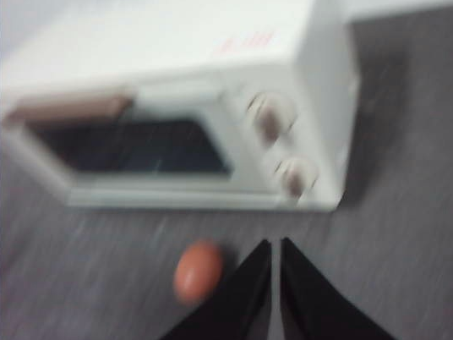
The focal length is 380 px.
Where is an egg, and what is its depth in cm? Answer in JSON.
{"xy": [198, 271], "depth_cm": 35.5}
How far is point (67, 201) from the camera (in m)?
0.54
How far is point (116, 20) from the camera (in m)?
0.41
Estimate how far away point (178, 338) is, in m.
0.07
